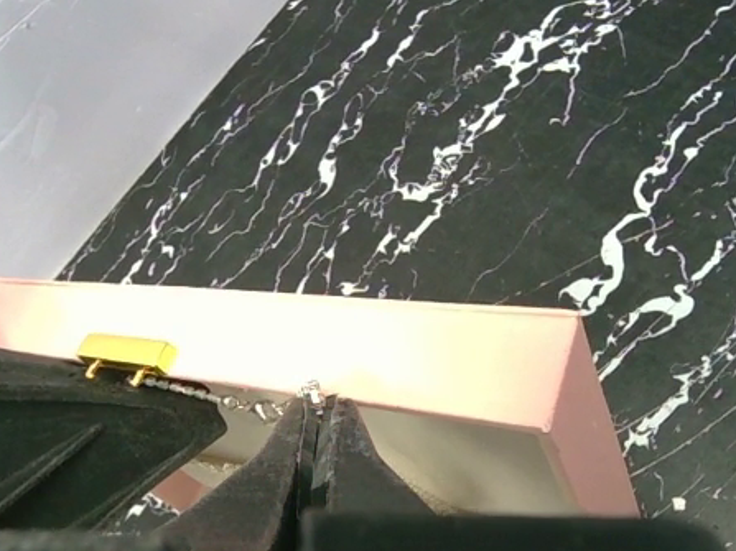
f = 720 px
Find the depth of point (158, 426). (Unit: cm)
19.6 cm
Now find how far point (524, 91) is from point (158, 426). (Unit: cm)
36.2 cm
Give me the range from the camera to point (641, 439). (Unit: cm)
35.0 cm
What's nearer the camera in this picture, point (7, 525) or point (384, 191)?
Point (7, 525)
